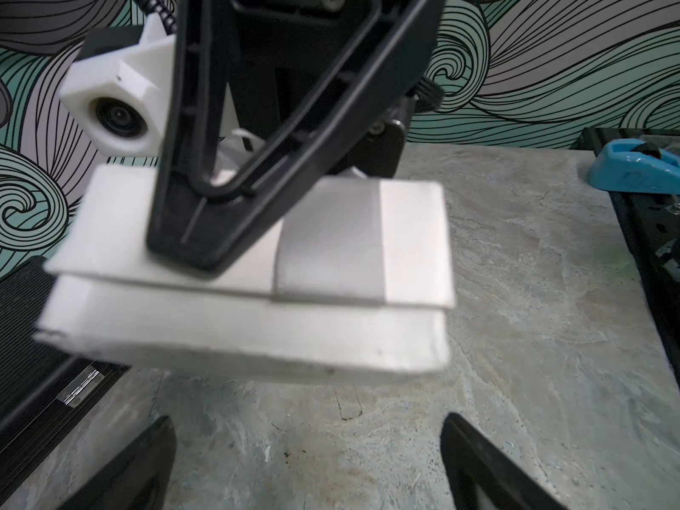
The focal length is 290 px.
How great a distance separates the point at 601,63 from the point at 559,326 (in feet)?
1.445

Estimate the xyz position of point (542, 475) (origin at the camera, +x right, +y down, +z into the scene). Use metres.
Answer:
(0.142, 0.147, 0.219)

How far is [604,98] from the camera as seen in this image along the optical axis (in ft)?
1.713

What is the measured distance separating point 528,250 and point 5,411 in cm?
53.2

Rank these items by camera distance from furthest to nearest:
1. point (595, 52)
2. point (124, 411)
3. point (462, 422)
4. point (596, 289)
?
point (595, 52), point (596, 289), point (124, 411), point (462, 422)

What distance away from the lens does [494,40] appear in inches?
20.15

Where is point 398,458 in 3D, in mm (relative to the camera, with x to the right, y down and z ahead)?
(43, 148, 226)

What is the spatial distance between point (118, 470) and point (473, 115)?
671 millimetres

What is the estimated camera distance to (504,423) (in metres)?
0.241

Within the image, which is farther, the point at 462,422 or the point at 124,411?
the point at 124,411

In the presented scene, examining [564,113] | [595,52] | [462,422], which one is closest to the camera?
[462,422]

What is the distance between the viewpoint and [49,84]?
0.379m

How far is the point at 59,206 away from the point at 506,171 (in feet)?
2.345

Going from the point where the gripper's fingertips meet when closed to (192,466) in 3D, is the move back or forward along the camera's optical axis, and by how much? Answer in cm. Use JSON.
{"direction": "forward", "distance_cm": 13.0}

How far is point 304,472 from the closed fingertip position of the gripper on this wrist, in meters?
0.167

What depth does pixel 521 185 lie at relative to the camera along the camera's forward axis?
1.483 ft

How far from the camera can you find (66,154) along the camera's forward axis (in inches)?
16.30

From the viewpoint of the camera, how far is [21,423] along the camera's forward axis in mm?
201

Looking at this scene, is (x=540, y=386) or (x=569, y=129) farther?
(x=569, y=129)

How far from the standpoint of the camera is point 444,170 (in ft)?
1.626

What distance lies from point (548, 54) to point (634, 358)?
457mm

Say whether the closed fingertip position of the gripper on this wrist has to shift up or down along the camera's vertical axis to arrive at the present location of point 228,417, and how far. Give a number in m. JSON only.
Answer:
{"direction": "down", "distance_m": 0.087}

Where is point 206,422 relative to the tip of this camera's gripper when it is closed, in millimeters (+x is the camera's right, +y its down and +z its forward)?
(-111, 91, 153)

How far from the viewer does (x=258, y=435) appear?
0.781 feet

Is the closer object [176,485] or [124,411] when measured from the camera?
[176,485]

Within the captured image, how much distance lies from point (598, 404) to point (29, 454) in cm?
47.3

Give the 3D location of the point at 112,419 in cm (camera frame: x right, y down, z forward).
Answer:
(-22.1, 15.0, 25.0)
